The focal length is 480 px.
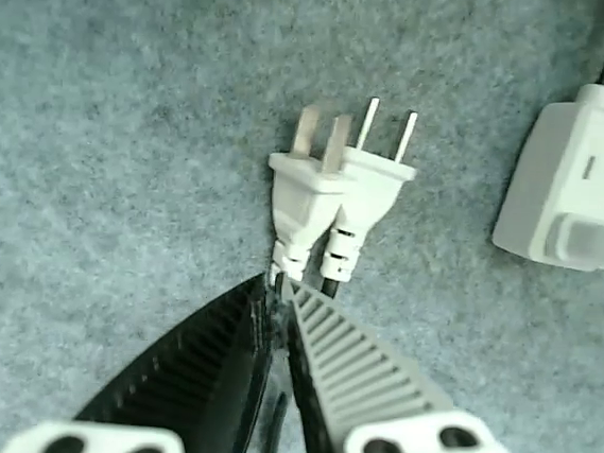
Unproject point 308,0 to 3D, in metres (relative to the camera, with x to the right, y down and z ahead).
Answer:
(0.002, -0.061, 0.129)

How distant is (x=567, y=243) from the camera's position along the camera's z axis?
0.139 metres

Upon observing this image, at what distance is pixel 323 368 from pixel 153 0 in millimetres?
98

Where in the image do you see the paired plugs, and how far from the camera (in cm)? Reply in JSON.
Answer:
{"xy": [324, 185], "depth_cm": 12.7}

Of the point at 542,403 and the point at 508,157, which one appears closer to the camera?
the point at 508,157

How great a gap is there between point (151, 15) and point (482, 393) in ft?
0.532

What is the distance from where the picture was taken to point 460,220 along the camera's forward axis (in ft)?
0.513

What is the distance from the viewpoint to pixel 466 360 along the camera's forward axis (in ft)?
0.557

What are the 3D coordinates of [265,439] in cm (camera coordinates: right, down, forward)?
(-1.2, 6.9, 15.7)

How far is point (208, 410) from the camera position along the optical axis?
3.34 inches

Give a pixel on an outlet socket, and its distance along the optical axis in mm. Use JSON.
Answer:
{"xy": [568, 194], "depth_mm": 139}

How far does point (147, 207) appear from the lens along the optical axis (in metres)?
0.132

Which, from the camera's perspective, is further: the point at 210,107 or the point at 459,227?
the point at 459,227

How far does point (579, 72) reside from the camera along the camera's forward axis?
0.506ft

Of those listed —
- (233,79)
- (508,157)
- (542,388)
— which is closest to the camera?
(233,79)

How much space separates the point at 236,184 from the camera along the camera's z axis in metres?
0.136

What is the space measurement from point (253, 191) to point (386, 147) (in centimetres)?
4.2

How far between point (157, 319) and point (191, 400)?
0.192ft

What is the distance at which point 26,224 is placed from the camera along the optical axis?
12.5cm
